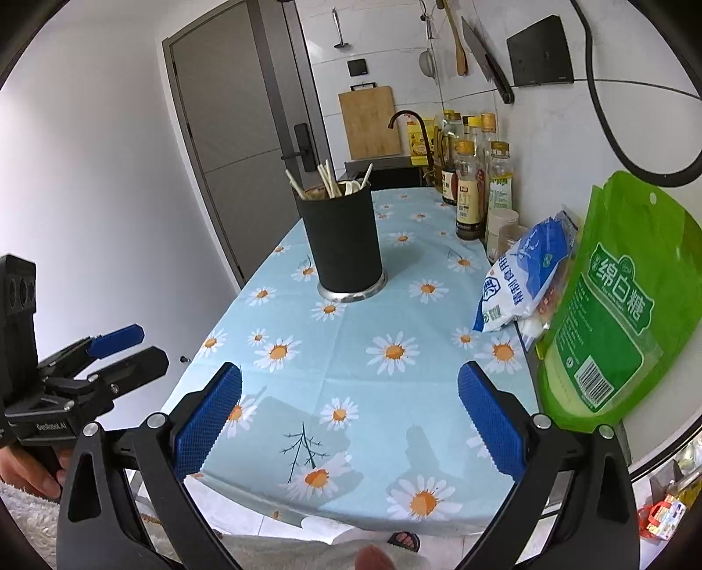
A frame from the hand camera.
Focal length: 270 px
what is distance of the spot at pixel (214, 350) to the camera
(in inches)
15.0 in
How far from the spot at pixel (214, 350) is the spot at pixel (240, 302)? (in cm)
12.1 cm
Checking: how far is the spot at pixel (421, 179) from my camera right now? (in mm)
1135 mm
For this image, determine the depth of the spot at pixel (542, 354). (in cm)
25.5 cm
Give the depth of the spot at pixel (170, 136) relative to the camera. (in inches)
48.9 in
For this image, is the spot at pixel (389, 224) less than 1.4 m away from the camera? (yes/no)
yes
